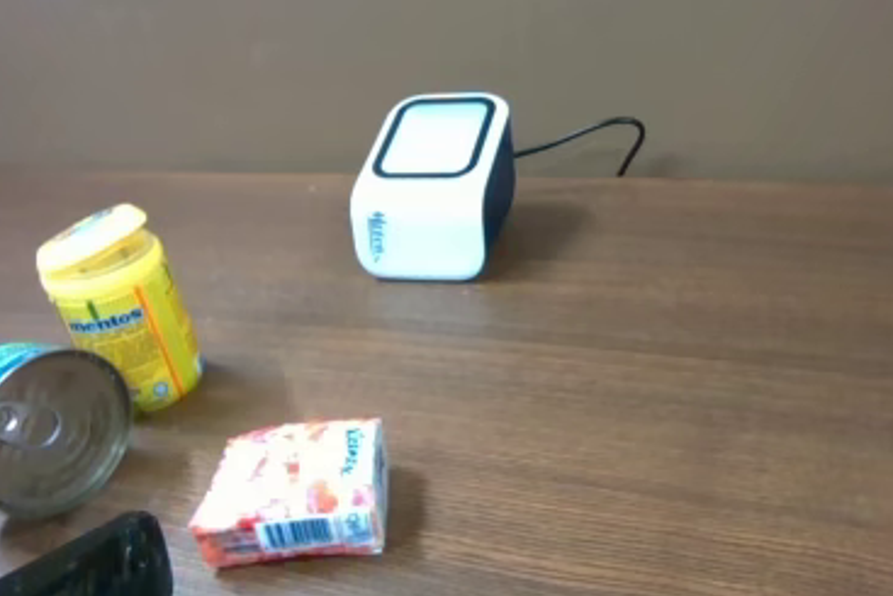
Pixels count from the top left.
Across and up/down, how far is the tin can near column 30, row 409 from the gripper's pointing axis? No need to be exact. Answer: left by 225 millimetres / down by 126 millimetres
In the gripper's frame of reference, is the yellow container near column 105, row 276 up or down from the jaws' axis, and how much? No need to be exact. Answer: down by 93 millimetres
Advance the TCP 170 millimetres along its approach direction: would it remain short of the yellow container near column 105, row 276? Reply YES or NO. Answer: YES
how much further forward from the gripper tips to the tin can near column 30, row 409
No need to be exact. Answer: 207 millimetres
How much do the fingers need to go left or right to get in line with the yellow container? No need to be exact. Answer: left by 218 millimetres
